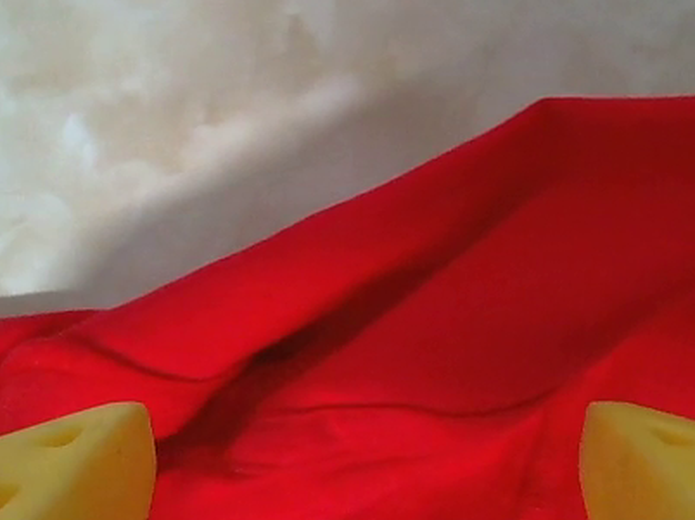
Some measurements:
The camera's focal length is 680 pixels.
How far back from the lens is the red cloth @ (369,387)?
6.6 in.
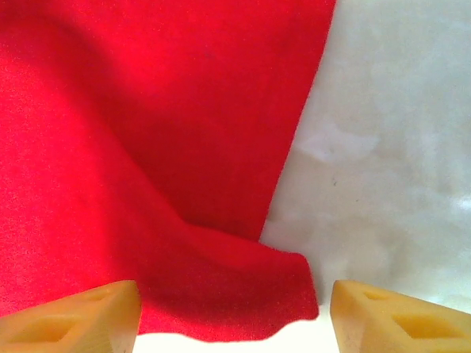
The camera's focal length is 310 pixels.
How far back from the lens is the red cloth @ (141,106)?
3.5 in.
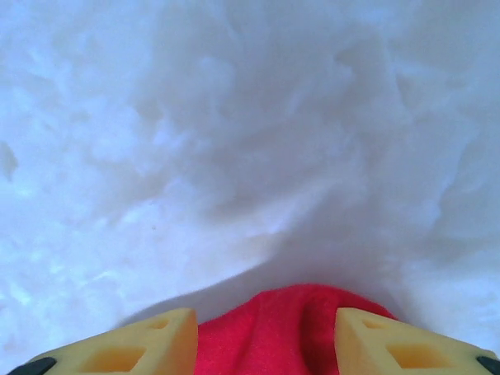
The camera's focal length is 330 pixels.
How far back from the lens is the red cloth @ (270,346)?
4.4 in.
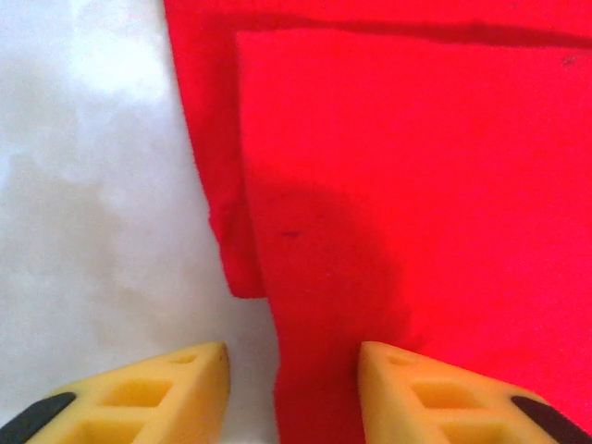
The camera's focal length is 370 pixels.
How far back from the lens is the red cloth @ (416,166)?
3.5 in.
